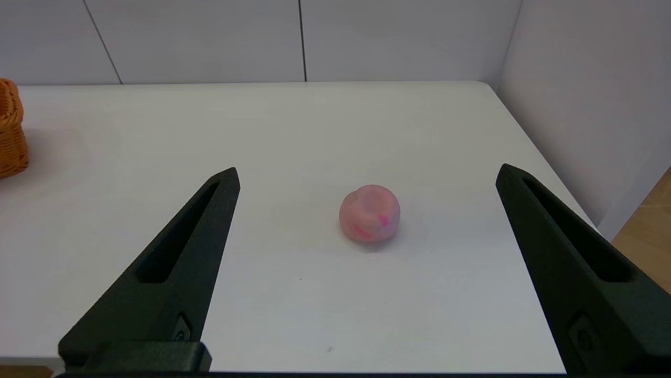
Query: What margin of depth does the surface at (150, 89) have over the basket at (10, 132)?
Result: 26.2 centimeters behind.
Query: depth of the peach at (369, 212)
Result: Depth: 33.9 centimeters.
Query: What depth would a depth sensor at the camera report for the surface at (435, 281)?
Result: Roughly 32.9 centimeters.
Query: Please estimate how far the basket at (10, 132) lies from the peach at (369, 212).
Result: It comes to 50.2 centimeters.
